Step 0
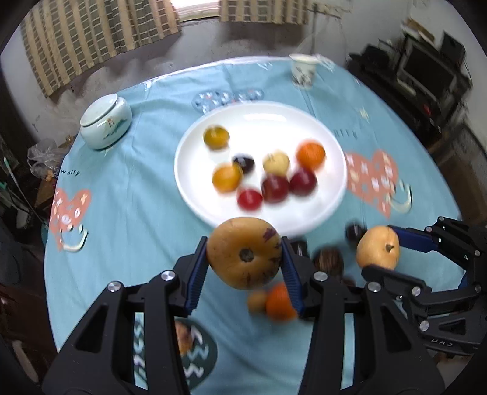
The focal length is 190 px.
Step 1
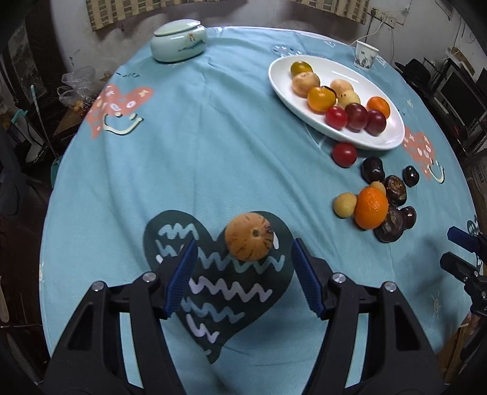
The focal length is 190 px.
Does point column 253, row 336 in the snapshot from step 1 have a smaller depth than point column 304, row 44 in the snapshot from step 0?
yes

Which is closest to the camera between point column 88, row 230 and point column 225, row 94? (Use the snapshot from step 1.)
point column 88, row 230

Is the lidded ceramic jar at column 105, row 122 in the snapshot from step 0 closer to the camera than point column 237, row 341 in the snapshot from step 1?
no

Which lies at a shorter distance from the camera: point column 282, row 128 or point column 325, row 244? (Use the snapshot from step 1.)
point column 325, row 244

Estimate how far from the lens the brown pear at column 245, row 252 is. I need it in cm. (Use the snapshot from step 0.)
9.8 centimeters

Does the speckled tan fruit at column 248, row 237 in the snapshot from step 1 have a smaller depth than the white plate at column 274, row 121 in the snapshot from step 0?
yes

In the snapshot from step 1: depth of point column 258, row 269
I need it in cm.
15.7 centimeters

